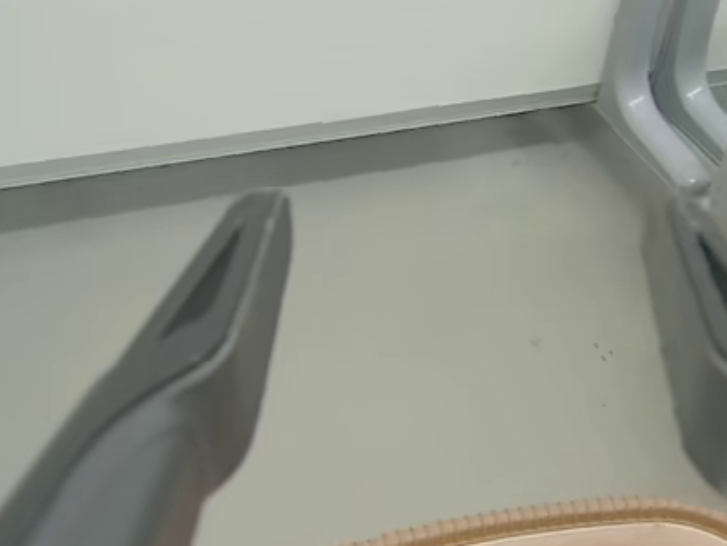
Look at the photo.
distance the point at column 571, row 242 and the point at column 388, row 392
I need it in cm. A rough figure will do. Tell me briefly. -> Somewhere around 23 centimeters.
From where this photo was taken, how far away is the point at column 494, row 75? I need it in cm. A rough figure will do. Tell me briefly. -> I'd say 77 centimeters.
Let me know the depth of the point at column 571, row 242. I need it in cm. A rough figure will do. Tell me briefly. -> Looks like 77 centimeters.
